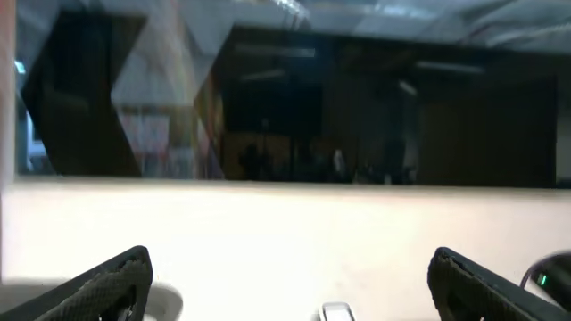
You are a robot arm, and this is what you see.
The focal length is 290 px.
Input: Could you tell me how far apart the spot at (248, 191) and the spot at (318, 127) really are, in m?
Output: Around 0.253m.
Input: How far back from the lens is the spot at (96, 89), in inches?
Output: Around 27.8in.
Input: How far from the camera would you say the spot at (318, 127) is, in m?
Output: Depth: 0.785m.
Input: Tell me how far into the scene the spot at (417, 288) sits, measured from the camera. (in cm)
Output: The spot at (417, 288) sits about 78.7cm away.
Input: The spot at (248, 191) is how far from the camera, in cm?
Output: About 73.1cm.
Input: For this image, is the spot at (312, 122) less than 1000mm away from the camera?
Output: yep
